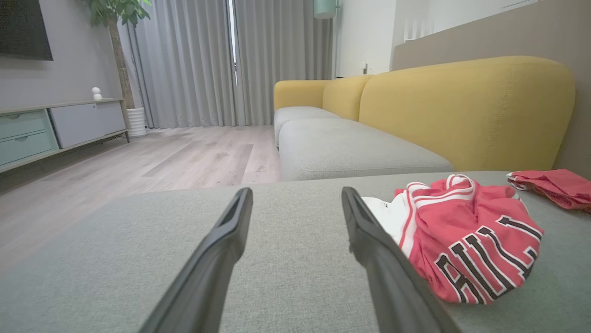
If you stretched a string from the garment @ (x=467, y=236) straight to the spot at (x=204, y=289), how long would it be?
Roughly 0.8ft

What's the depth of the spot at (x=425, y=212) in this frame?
Roughly 0.8ft

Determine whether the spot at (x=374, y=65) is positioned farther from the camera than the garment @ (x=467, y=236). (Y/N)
Y

